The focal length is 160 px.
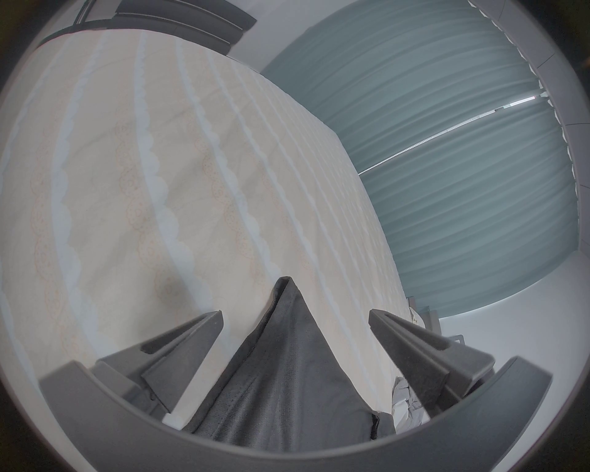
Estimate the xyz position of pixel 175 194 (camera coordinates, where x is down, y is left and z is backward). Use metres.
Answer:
(-0.033, 0.097, -0.109)

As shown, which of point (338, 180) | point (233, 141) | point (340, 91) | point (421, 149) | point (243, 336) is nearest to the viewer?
point (243, 336)

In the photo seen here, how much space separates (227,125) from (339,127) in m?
1.365

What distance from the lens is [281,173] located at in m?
0.238

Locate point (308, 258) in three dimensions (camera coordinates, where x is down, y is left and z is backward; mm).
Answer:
(32, -18, -217)

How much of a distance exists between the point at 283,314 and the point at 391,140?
4.704ft

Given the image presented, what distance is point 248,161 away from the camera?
0.623ft

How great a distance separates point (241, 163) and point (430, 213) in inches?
57.29

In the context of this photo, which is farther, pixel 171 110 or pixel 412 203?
pixel 412 203

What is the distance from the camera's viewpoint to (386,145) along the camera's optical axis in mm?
1058

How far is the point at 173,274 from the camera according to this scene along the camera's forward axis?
0.093 metres

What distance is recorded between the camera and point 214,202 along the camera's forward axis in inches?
5.36

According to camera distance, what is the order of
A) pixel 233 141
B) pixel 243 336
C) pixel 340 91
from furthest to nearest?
pixel 340 91, pixel 233 141, pixel 243 336

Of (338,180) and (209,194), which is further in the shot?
(338,180)

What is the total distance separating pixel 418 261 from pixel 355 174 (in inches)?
39.85

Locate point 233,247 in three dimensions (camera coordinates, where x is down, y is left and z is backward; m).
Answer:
(0.010, 0.056, -0.138)

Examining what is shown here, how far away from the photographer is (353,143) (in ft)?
3.890

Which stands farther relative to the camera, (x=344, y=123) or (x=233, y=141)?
(x=344, y=123)

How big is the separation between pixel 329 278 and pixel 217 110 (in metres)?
0.299

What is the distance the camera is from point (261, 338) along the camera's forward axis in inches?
4.77

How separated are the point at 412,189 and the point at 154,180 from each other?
4.827 feet

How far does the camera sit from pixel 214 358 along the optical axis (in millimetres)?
91

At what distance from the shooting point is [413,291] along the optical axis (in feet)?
4.349
